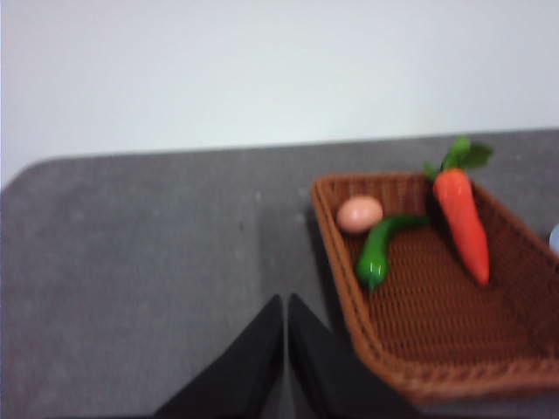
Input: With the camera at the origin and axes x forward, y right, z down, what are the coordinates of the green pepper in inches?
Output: (14.6, 3.1, 2.1)
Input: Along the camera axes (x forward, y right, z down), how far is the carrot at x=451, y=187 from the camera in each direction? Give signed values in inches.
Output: (17.8, 7.4, -1.0)
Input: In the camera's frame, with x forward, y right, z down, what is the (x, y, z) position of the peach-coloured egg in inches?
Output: (17.9, 3.3, 0.2)
